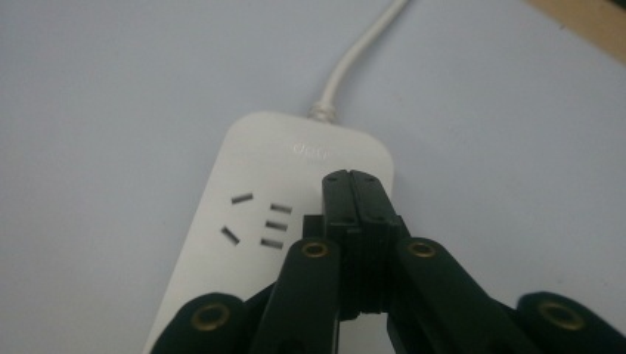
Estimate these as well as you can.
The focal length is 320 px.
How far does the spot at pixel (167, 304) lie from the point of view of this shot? approximately 10.6 centimetres
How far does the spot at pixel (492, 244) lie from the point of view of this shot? approximately 15.5 centimetres
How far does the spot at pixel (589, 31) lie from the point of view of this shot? approximately 24.9 centimetres
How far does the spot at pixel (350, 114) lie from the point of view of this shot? approximately 17.7 centimetres
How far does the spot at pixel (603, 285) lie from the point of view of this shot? approximately 15.3 centimetres
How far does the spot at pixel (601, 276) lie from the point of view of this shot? approximately 15.5 centimetres
